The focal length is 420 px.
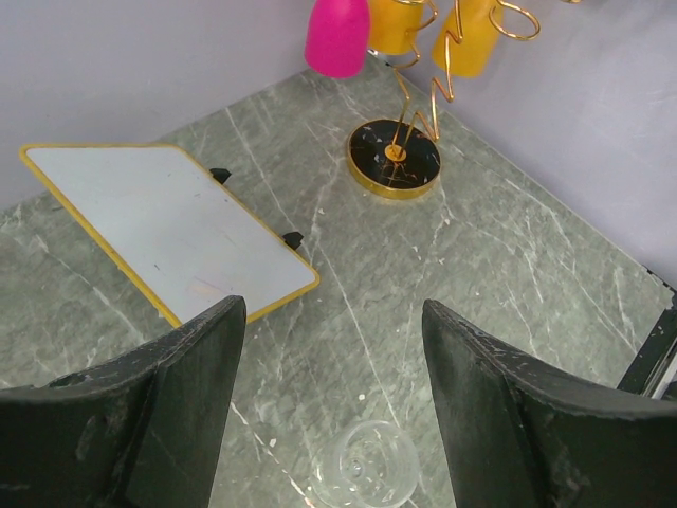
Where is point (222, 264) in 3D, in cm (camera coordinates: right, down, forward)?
(-12.4, 0.8, 44.7)

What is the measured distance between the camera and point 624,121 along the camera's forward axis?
1.963 ft

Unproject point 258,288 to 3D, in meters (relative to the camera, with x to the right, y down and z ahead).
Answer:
(-0.085, 0.034, 0.446)

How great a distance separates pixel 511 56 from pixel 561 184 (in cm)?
23.4

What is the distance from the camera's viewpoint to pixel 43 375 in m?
0.444

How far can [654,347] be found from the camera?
0.586 m

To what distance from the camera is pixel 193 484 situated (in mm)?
107

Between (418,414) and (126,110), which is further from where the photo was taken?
(126,110)

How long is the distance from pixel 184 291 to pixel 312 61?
1.135ft

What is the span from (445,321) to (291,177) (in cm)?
53.3

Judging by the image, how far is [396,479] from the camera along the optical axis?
0.447m

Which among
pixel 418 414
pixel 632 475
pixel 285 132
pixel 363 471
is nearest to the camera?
pixel 632 475

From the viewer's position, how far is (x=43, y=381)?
0.441 metres

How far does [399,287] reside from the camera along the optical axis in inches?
22.30

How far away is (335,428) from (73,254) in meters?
0.387

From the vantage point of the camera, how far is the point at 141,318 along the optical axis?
491 mm

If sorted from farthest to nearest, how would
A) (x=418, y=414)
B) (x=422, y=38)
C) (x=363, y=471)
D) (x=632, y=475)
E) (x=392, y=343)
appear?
(x=422, y=38) > (x=392, y=343) > (x=418, y=414) > (x=363, y=471) > (x=632, y=475)

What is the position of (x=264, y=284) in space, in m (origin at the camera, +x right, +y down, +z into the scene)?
(-0.080, 0.030, 0.457)

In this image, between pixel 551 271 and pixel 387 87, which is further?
pixel 387 87

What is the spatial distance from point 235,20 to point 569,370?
0.664 meters

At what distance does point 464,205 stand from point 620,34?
29.9cm

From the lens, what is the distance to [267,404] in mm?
465

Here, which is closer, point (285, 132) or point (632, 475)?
point (632, 475)
